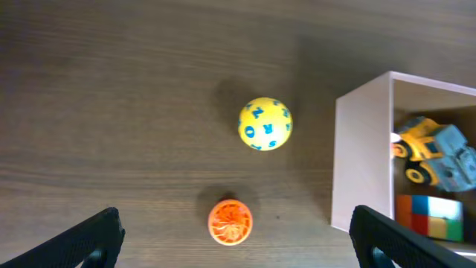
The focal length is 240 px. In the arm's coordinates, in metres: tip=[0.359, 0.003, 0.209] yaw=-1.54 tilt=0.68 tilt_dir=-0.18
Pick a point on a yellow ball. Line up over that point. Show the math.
Yellow ball: pixel (265, 123)
Where the gripper would land: (207, 195)
Gap right in the image ≈ 0.058 m
Gap up in the image ≈ 0.082 m
Image right, in the arm's axes = (cos(yaw), sin(yaw)) = (cos(-1.54), sin(-1.54)) = (0.031, -1.000)
Image up, in the arm's axes = (-sin(yaw), cos(yaw)) = (1.000, 0.031)
Move = gap right * image right + gap up * image up = 0.058 * (0.031, -1.000) + 0.082 * (1.000, 0.031) = (0.084, -0.055) m
Target = tip + move = (0.359, 0.003) + (0.084, -0.055) = (0.443, -0.052) m
Length of the move = sqrt(0.084^2 + (-0.055)^2) = 0.100 m
Lined up to begin with (within 0.02 m)? 0.100 >= 0.02, so no
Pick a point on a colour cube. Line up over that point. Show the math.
Colour cube: pixel (430, 215)
Where the gripper would land: (207, 195)
Gap right in the image ≈ 0.279 m
Gap up in the image ≈ -0.023 m
Image right, in the arm's axes = (cos(yaw), sin(yaw)) = (cos(-1.54), sin(-1.54)) = (0.031, -1.000)
Image up, in the arm's axes = (-sin(yaw), cos(yaw)) = (1.000, 0.031)
Move = gap right * image right + gap up * image up = 0.279 * (0.031, -1.000) + (-0.023) * (1.000, 0.031) = (-0.014, -0.280) m
Target = tip + move = (0.359, 0.003) + (-0.014, -0.280) = (0.345, -0.277) m
Length of the move = sqrt((-0.014)^2 + (-0.280)^2) = 0.280 m
Lined up to begin with (within 0.02 m)? 0.280 >= 0.02, so no
